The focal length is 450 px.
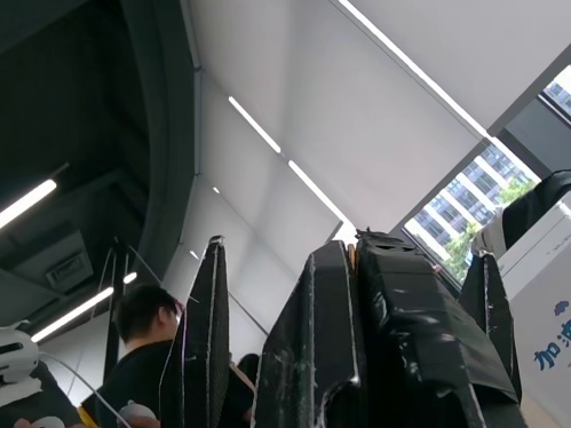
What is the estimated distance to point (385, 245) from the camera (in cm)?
8.4

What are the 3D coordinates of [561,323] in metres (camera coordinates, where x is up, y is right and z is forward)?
(-0.066, 0.165, 0.262)

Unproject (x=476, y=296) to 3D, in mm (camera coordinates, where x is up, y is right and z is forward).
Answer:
(-19, 43, 101)

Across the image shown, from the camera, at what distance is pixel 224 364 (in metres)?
0.100

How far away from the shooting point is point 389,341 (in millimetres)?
63

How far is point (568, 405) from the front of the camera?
255 mm

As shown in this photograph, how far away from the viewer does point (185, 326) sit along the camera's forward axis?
0.325 feet

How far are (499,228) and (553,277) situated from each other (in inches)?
26.68

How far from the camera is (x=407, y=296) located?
0.220ft

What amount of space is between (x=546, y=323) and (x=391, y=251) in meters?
0.235

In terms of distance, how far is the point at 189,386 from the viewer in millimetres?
89

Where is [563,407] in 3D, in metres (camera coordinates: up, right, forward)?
(-0.114, 0.163, 0.256)

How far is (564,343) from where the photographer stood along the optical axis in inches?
10.21

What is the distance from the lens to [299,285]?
0.079 metres
